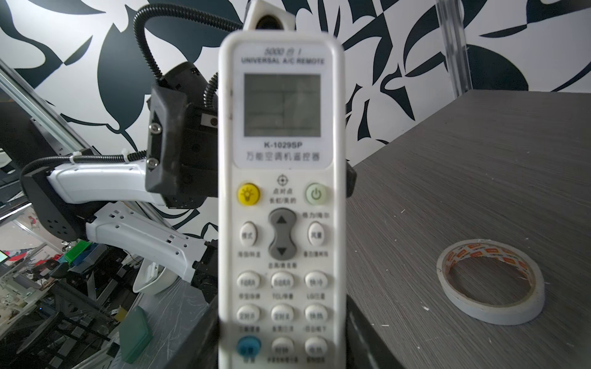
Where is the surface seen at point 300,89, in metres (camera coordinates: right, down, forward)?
(0.006, -0.032, 0.073)

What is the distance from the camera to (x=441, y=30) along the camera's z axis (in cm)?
57.2

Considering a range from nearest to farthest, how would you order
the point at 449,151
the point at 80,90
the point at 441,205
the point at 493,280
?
1. the point at 493,280
2. the point at 441,205
3. the point at 449,151
4. the point at 80,90

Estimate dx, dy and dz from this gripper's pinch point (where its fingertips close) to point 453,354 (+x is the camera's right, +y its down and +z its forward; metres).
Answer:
(0.193, 0.123, 0.135)

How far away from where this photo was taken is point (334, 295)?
0.244 ft

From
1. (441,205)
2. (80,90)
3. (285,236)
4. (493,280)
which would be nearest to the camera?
(285,236)

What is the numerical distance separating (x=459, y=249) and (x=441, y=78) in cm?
56.2

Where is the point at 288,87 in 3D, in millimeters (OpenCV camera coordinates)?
(2, -33, 72)

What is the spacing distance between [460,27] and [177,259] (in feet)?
2.821

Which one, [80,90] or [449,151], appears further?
[80,90]

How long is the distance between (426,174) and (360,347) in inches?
18.81

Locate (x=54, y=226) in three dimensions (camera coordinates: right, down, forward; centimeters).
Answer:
(-37.8, 6.0, 34.2)

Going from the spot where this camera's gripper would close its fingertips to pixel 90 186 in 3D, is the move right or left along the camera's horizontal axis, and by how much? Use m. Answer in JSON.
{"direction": "left", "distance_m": 0.293}

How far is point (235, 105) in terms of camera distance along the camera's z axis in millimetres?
72

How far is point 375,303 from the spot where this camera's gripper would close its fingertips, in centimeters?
28.6

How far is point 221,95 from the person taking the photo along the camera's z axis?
7.3 centimetres

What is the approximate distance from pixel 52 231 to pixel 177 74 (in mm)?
362

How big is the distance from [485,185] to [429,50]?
44.0 cm

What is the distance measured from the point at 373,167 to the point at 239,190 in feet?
1.857

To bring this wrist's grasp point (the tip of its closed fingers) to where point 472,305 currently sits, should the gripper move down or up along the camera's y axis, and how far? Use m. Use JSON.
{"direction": "down", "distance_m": 0.074}

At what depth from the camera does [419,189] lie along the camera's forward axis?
0.425 m

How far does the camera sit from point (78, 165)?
1.042ft

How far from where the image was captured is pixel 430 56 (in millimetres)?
594

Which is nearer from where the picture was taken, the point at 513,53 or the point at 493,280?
the point at 493,280

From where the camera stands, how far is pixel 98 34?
0.508 metres

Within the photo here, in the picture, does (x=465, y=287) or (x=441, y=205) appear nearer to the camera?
(x=465, y=287)

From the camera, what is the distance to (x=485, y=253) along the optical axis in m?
0.274
